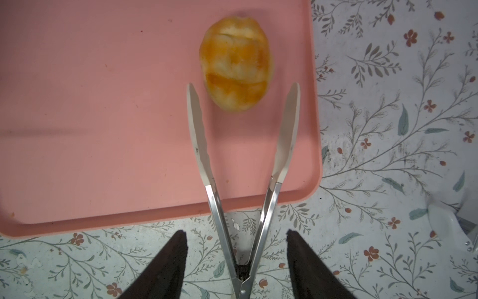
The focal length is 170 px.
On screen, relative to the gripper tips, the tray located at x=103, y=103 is higher.
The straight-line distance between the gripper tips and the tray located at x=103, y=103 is 20.1 cm.
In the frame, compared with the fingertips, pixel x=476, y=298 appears lower.
